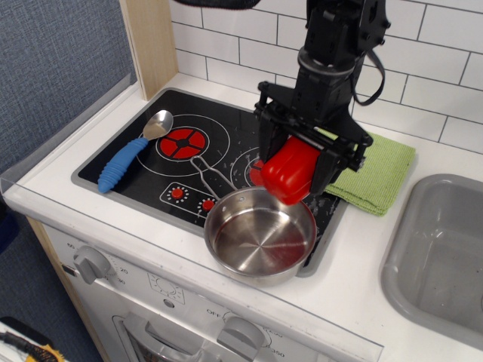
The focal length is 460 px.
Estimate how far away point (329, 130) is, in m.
0.34
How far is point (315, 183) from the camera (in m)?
0.37
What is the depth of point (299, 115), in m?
0.34
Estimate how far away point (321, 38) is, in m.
0.30
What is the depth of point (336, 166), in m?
0.35
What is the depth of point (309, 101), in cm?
33.5
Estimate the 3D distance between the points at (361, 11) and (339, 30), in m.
0.02
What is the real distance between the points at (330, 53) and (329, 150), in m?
0.07
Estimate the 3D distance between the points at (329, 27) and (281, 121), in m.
0.10
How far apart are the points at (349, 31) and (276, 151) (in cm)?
13.5
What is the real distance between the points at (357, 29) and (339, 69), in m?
0.03
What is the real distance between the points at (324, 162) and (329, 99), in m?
0.05
